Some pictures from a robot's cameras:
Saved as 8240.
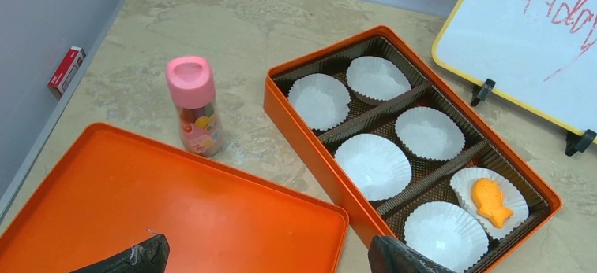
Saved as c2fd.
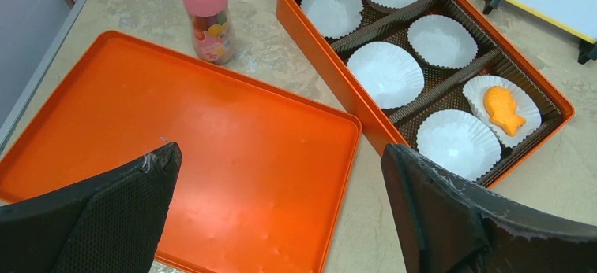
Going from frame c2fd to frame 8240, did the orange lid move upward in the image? no
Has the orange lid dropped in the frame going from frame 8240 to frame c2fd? no
